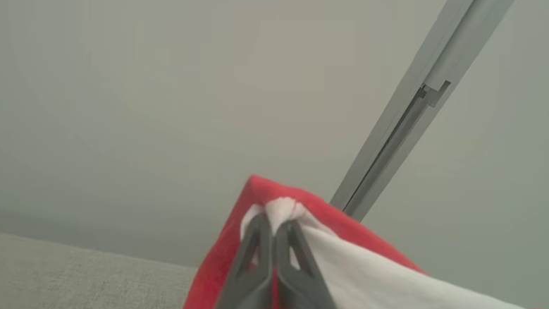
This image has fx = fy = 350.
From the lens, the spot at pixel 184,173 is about 16.4 inches away.
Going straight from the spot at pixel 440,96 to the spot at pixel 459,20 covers 3.4 inches.
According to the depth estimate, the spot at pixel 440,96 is 16.6 inches from the camera.
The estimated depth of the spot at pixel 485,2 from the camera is 14.8 inches.
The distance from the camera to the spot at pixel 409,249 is 21.1 inches.
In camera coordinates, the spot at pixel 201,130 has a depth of 15.5 inches.
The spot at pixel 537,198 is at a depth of 20.1 inches.
